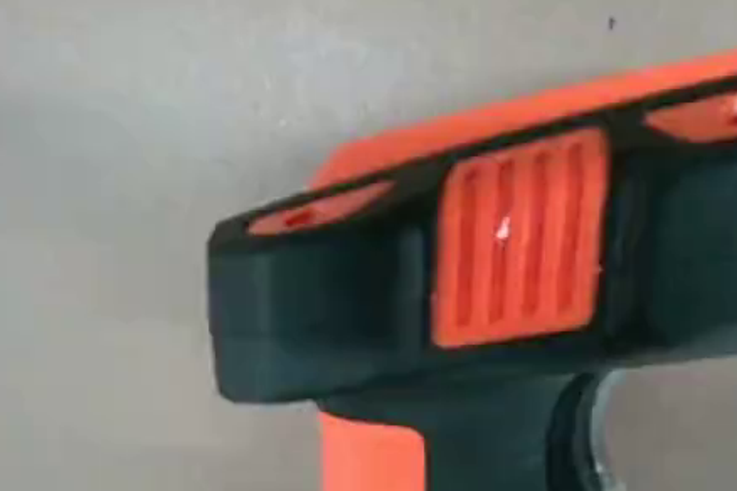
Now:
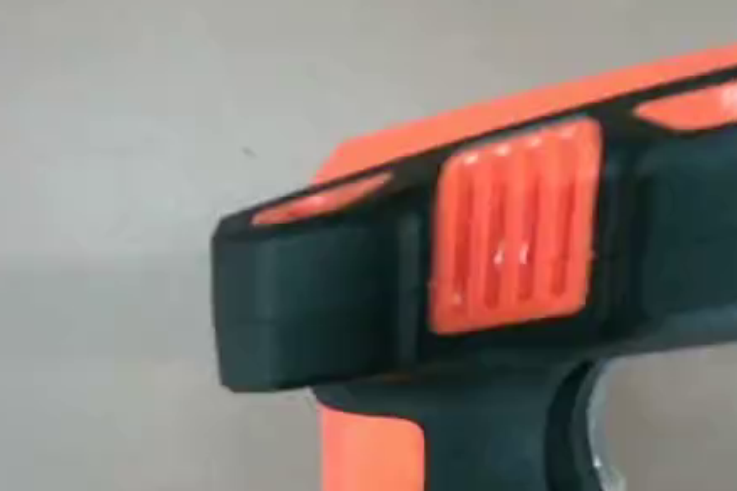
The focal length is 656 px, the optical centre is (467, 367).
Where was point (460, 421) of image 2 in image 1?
moved
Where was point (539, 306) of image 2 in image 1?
moved
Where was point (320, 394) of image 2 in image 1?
on the gripper
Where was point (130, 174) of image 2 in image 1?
[435, 47]
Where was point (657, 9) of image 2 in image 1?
out of view
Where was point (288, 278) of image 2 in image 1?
moved
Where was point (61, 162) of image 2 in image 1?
[338, 18]
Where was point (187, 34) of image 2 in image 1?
out of view
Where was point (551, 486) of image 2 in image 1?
on the gripper
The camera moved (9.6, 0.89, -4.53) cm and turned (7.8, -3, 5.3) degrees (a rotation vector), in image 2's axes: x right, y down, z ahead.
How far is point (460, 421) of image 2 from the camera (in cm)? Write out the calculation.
Same point in image 1: it moved, so can't triangulate
Depth ≈ 10.3 cm
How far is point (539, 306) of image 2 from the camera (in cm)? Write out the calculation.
Same point in image 1: it moved, so can't triangulate
Depth ≈ 8.5 cm
